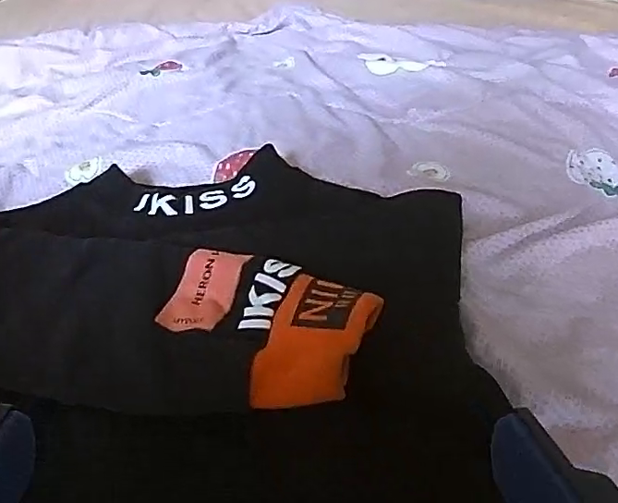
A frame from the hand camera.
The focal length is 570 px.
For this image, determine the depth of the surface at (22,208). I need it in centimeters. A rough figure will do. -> Roughly 44 centimeters
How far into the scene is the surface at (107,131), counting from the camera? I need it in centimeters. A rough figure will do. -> Roughly 54 centimeters
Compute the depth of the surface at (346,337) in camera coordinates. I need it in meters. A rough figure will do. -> Roughly 0.28 meters
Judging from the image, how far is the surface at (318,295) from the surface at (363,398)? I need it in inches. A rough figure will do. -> Roughly 3 inches
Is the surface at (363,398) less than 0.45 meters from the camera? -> Yes
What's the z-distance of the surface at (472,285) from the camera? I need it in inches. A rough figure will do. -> Roughly 14 inches
